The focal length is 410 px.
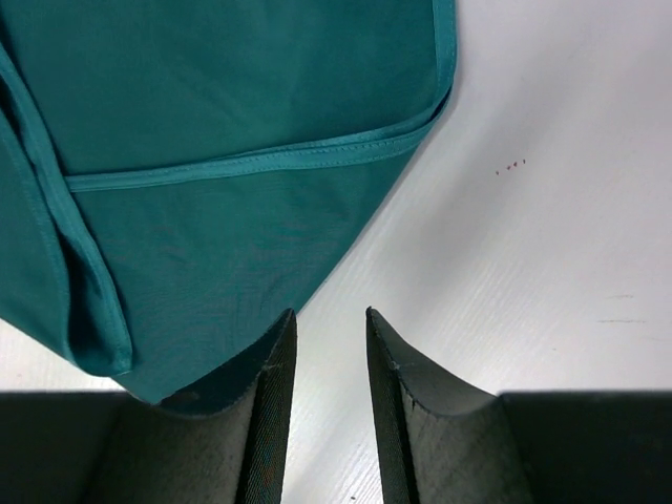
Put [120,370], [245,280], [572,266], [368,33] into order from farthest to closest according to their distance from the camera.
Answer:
[120,370] → [245,280] → [572,266] → [368,33]

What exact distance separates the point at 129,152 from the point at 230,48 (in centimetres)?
7.3

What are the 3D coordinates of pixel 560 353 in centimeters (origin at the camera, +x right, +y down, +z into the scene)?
(11.9, 5.3, 21.4)

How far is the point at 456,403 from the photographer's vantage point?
69 millimetres

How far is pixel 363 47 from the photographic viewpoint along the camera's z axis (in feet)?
0.560

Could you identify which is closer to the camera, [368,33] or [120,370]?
[368,33]

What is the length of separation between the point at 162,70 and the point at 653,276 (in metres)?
0.248

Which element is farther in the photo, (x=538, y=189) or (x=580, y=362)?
(x=580, y=362)

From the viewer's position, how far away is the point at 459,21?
16.4cm

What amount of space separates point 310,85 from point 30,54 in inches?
5.26

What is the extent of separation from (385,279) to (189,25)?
0.148 m

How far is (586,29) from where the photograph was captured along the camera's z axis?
0.159 m

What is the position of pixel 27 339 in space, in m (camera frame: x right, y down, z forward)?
(-0.199, 0.056, 0.263)

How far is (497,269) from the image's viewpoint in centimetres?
20.1

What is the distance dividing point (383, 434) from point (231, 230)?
0.137 m

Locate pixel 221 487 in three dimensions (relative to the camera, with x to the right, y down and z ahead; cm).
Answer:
(-1.8, 3.7, 6.4)

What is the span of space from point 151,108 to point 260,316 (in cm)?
11.9

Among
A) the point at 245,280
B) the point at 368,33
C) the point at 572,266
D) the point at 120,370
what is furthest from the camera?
the point at 120,370

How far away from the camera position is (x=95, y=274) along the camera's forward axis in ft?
0.760

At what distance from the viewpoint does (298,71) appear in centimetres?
17.8

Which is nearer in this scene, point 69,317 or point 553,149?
point 553,149

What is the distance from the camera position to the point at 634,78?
16.3cm

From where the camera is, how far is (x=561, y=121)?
0.172 m
